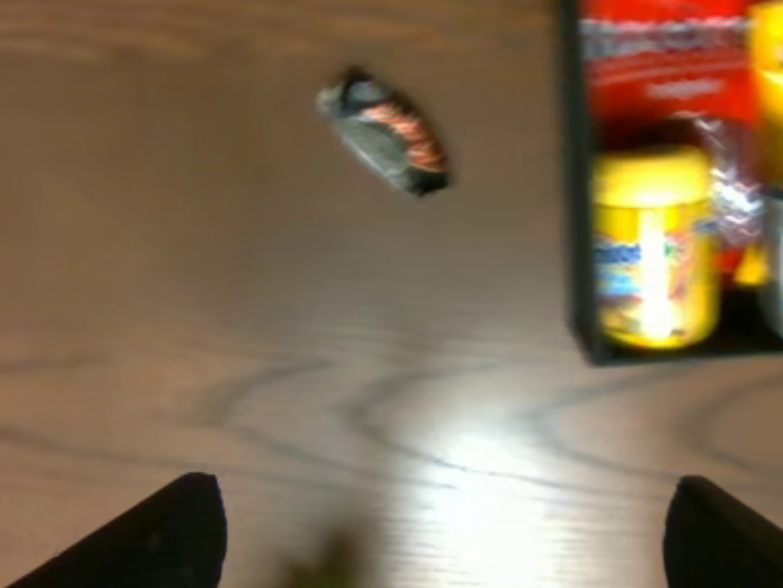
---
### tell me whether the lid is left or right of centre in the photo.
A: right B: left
A

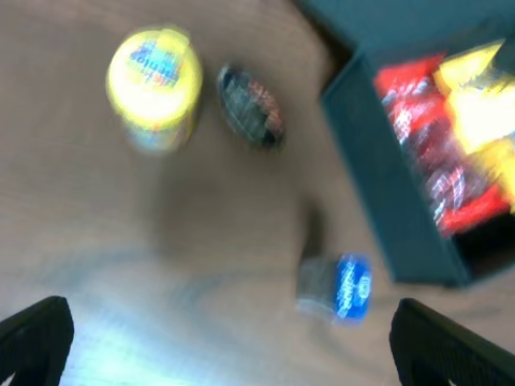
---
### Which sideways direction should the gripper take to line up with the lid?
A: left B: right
A

